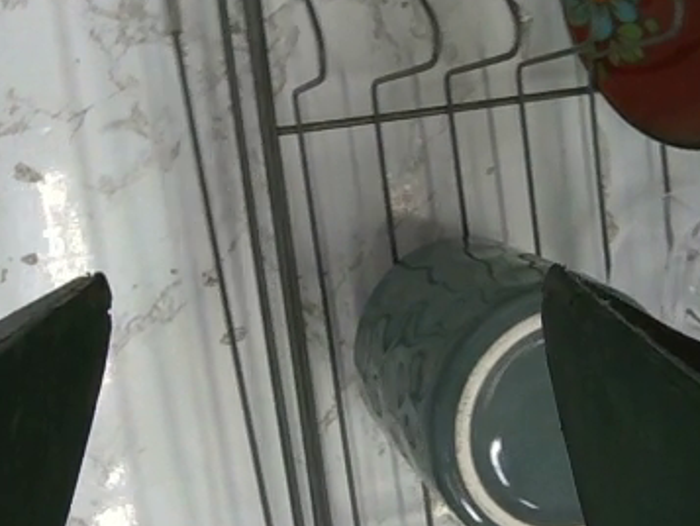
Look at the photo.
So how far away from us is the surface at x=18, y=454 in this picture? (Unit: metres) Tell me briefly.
The camera is separated from the surface at x=18, y=454 by 0.106 m.
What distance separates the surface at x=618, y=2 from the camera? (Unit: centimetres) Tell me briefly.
The surface at x=618, y=2 has a depth from the camera of 29.3 cm.
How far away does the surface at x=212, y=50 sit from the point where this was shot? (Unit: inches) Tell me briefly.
The z-distance from the camera to the surface at x=212, y=50 is 11.8 in.
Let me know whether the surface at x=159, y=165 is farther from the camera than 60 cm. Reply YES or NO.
NO
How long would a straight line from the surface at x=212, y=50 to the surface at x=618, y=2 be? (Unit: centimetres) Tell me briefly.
As the crow flies, the surface at x=212, y=50 to the surface at x=618, y=2 is 16.1 cm.
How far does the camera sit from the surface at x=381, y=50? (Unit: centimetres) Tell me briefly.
The surface at x=381, y=50 lies at roughly 31.3 cm from the camera.
